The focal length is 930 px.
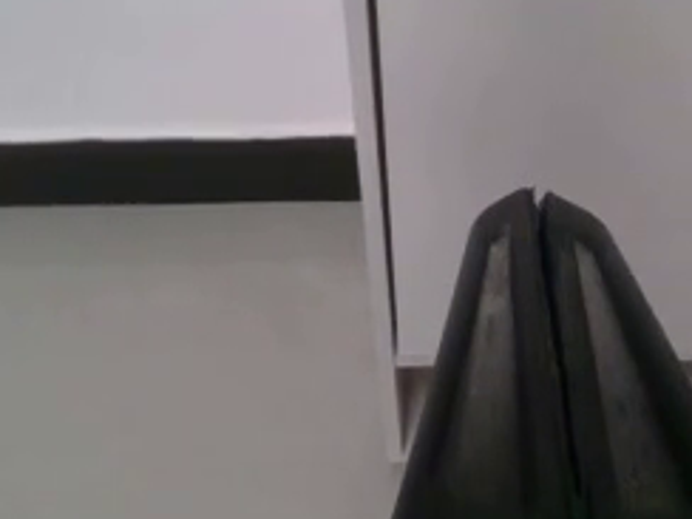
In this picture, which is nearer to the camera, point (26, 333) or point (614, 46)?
point (614, 46)

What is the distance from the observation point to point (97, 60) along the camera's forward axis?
0.748 m

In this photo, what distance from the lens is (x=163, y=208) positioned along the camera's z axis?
0.847 m

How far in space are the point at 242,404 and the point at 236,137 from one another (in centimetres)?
22.5

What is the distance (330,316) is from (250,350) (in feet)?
0.227

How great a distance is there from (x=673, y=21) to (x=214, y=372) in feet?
1.590

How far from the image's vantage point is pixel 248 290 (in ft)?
2.593

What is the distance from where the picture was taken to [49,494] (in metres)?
0.703

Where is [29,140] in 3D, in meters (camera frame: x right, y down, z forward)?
(-0.262, -0.100, 0.810)

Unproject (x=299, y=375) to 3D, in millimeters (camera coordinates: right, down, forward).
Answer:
(-36, 92, 742)

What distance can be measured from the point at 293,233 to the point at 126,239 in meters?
0.144

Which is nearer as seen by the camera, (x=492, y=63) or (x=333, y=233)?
(x=492, y=63)

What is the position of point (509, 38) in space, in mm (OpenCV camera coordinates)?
(68, -93, 384)

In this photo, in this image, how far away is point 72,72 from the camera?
75.9 cm

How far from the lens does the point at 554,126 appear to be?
1.379ft

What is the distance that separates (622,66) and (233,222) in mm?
493

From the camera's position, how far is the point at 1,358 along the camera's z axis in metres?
0.773

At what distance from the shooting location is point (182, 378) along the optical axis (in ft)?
2.456

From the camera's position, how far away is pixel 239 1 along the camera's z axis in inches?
27.62

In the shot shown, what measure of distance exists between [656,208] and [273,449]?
36.8 centimetres
